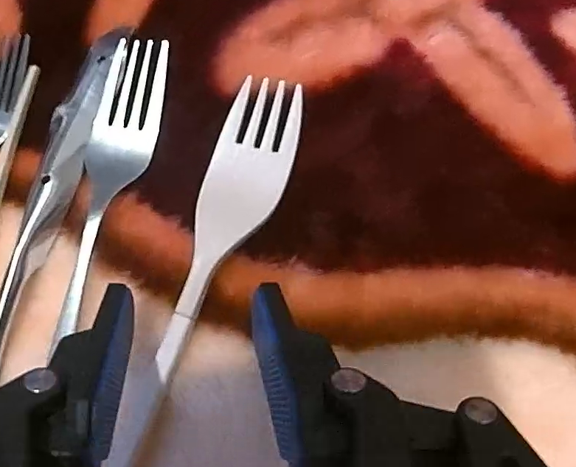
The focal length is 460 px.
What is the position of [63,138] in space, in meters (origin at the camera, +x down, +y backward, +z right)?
(-0.033, -0.144, -0.080)

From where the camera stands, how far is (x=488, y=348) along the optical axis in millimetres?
120

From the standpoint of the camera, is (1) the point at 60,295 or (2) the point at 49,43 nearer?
(1) the point at 60,295

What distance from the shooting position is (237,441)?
11.6cm

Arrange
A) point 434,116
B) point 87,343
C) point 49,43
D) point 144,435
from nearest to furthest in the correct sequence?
point 87,343
point 144,435
point 434,116
point 49,43

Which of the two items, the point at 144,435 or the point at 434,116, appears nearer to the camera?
the point at 144,435

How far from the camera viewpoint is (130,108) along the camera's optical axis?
0.149 meters

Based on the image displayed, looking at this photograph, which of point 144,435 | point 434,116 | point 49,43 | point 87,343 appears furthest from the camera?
point 49,43

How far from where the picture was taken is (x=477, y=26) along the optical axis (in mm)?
152

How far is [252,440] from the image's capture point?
11.6cm

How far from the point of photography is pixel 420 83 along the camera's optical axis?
0.147m

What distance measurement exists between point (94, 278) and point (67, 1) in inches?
5.47

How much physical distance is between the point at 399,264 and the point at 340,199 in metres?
0.026

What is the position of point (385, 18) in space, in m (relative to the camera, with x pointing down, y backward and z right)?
(-0.080, -0.156, 0.041)

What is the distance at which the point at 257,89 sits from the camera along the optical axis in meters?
0.150

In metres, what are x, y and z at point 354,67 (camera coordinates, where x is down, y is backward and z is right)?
(-0.057, -0.151, 0.025)

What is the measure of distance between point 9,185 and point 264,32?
0.113 metres

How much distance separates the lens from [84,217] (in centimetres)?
13.9

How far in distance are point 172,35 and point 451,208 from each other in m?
0.122

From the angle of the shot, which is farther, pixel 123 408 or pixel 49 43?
pixel 49 43

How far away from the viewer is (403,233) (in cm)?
13.2

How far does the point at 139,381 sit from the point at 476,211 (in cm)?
11.2
